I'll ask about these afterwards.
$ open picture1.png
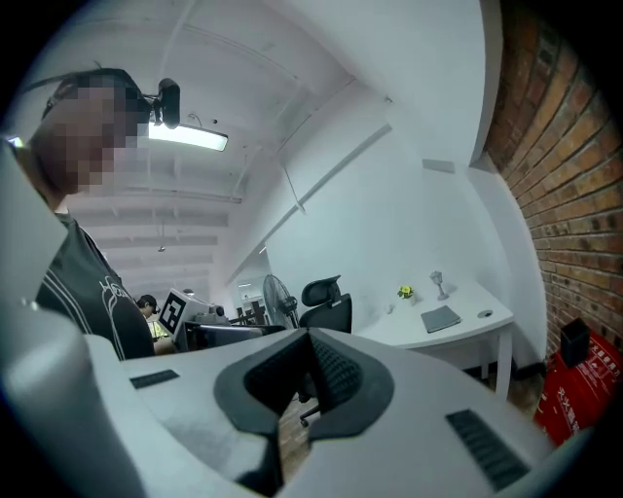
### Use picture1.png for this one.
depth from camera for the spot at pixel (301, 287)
5.8 feet

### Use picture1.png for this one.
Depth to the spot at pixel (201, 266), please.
14.0 feet

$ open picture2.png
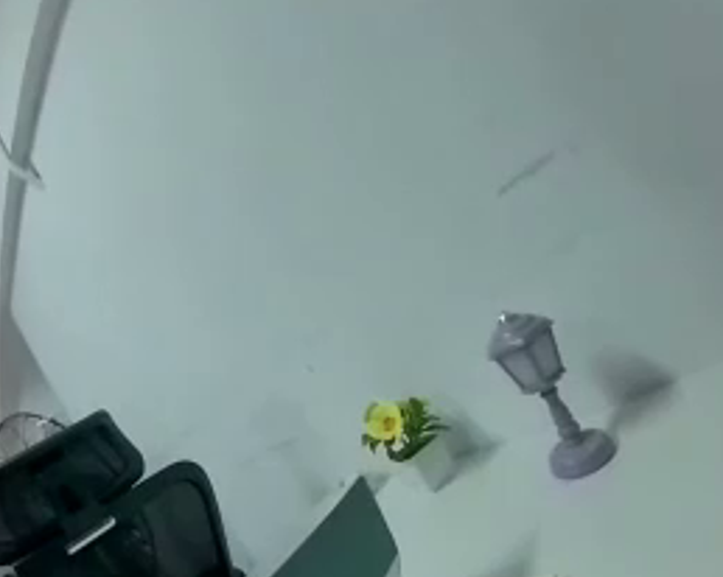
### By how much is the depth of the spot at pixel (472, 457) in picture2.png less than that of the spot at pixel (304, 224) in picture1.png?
3.6 feet

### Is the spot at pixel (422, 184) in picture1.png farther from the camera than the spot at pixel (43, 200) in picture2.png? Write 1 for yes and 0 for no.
0

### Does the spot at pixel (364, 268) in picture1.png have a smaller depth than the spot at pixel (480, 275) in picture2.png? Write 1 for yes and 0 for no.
0

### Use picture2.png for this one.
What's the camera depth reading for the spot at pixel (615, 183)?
1.5 feet

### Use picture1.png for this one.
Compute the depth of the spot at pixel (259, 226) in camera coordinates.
7.8 feet

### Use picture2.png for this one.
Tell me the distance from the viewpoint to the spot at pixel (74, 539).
1.5 feet

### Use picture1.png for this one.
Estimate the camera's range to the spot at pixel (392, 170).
3.3 feet

